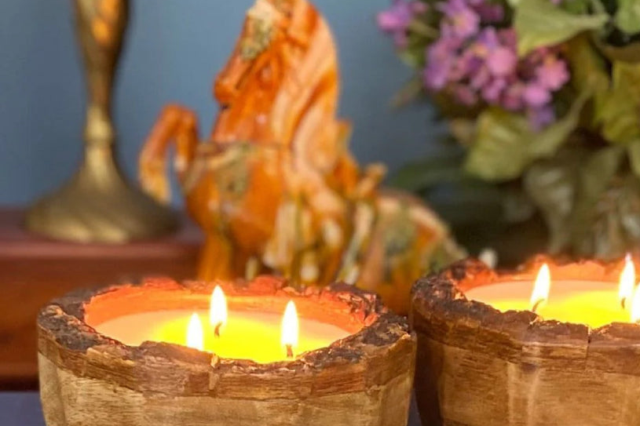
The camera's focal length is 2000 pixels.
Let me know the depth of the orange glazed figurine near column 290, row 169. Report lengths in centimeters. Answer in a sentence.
The camera sees the orange glazed figurine near column 290, row 169 at a depth of 114.6 centimeters.
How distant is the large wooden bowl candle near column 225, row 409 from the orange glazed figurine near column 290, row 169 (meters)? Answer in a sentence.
The large wooden bowl candle near column 225, row 409 lies at a distance from the orange glazed figurine near column 290, row 169 of about 0.416 meters.
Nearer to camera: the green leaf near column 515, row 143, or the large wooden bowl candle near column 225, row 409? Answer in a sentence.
Comparing the green leaf near column 515, row 143 with the large wooden bowl candle near column 225, row 409, the nearer to the camera is the large wooden bowl candle.
